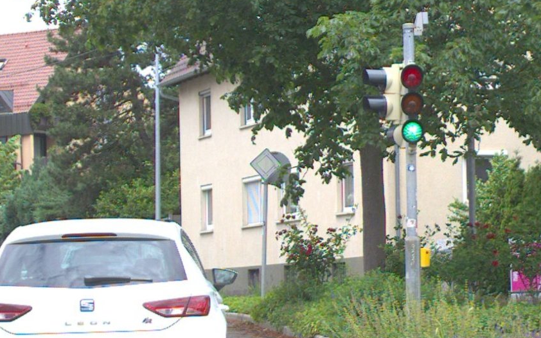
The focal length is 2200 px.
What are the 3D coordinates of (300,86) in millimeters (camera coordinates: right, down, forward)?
(470, -1300, 34937)

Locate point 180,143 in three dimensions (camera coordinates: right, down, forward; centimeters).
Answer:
(-305, -86, 7530)

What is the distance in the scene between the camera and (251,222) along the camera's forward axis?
63.6 m

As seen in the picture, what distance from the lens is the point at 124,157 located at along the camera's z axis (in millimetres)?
77915

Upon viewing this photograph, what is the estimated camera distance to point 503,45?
89.9ft

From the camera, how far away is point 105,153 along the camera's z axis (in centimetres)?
7909

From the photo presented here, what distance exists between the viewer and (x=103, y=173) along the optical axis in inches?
2965

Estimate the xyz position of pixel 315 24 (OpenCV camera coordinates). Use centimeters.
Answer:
(61, -193, 2968)

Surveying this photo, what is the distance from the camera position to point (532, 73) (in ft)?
90.9

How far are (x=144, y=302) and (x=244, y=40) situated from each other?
16.6 meters

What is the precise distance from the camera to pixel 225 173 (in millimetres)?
65974

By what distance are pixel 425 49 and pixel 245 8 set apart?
3.65 meters

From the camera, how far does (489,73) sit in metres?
27.6

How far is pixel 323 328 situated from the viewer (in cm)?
2610
